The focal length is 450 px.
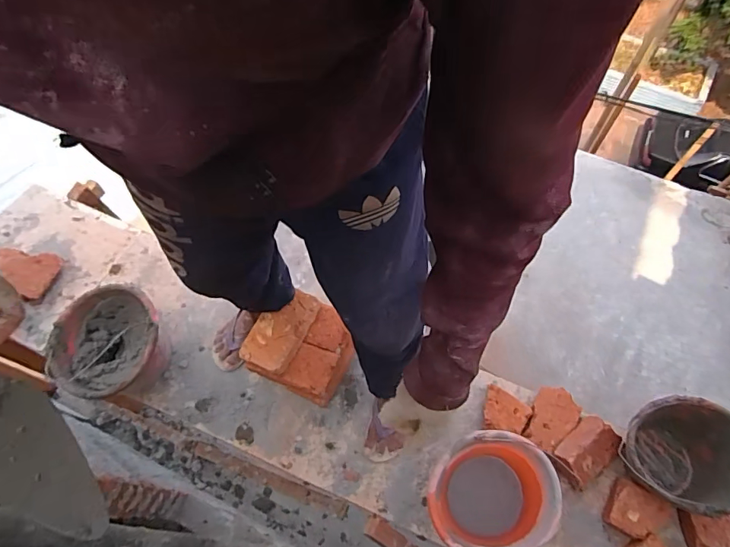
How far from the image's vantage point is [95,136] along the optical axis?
0.911 ft

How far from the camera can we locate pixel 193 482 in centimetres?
209.5

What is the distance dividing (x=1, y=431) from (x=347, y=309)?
0.366 meters

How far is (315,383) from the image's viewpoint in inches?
39.61

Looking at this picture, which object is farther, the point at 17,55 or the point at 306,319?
the point at 306,319

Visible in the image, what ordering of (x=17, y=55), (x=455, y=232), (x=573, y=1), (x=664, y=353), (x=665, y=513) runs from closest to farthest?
1. (x=573, y=1)
2. (x=17, y=55)
3. (x=455, y=232)
4. (x=665, y=513)
5. (x=664, y=353)

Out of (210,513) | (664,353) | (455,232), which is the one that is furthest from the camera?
(664,353)

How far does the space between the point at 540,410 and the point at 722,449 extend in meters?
0.376

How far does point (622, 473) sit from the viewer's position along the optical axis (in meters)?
0.950

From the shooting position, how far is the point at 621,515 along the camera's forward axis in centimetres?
87.3

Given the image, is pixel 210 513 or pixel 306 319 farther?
pixel 210 513

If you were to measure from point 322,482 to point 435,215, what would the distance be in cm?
84.0

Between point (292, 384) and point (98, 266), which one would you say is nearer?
point (292, 384)

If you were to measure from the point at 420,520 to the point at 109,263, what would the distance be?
1054 millimetres

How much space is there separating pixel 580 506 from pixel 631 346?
1760 mm

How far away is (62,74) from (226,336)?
0.966 meters

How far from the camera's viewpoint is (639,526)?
2.826 ft

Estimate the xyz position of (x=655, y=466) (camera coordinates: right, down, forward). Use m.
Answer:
(0.674, 0.447, 0.969)

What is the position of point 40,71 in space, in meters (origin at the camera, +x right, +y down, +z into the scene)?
(-0.160, -0.101, 0.240)

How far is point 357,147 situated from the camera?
0.382m

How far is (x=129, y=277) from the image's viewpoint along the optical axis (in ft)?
4.181

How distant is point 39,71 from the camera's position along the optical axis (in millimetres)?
239

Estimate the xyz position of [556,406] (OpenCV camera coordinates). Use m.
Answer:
(0.447, 0.308, 0.996)
